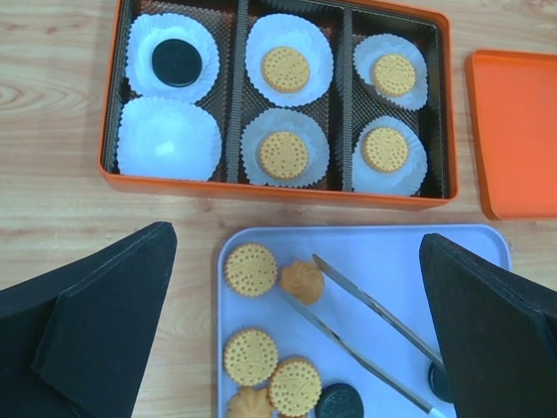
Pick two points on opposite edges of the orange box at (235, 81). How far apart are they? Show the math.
Physical size ≈ 32.3 cm
Opposite edges: (109, 72), (451, 99)
Size in the image = √((451 − 109)² + (99 − 72)²) = 343 px
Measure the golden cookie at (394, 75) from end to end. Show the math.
Physical size ≈ 4.8 cm
Opposite edges: (372, 75), (415, 75)
Size in the image = 415 − 372 = 43 px
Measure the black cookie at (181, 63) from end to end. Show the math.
Physical size ≈ 4.5 cm
Opposite edges: (152, 63), (202, 63)
Size in the image = 202 − 152 = 50 px
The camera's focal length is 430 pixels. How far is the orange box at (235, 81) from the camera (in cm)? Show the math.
Distance from the camera = focal length × physical size / size in the image = 430 × 32.3 / 343 = 40.5 cm
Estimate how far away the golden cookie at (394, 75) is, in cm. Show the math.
Distance from the camera = focal length × physical size / size in the image = 430 × 4.8 / 43 = 48.0 cm
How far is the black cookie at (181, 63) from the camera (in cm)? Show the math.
Distance from the camera = focal length × physical size / size in the image = 430 × 4.5 / 50 = 38.7 cm
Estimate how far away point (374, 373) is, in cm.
40.5
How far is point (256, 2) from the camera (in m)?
0.416
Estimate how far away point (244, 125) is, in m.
0.408
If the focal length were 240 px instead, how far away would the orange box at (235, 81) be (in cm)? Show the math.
Distance from the camera = focal length × physical size / size in the image = 240 × 32.3 / 343 = 22.6 cm
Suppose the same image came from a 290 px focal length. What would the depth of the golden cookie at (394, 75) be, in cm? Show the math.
Distance from the camera = focal length × physical size / size in the image = 290 × 4.8 / 43 = 32.4 cm
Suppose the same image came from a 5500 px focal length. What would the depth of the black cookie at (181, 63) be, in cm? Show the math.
Distance from the camera = focal length × physical size / size in the image = 5500 × 4.5 / 50 = 495.0 cm
